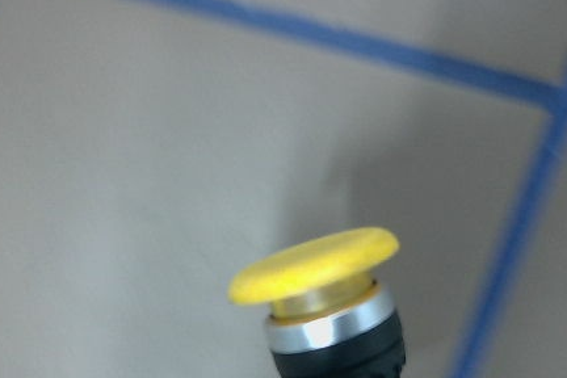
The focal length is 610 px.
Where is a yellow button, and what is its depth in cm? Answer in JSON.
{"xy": [319, 263], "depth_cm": 15.0}
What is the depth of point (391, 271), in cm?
26.5
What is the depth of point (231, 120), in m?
0.257
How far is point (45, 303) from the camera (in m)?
0.270
